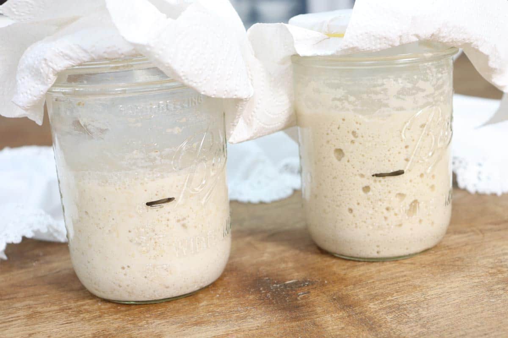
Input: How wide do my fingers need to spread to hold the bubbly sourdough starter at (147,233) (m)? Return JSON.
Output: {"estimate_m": 0.088}
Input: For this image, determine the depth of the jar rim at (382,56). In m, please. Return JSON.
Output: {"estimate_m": 0.502}
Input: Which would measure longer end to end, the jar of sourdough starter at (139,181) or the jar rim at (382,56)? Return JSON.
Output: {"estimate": "jar of sourdough starter"}
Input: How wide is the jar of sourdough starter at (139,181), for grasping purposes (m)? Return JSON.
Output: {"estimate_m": 0.090}
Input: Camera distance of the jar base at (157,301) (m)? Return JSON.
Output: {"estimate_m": 0.505}
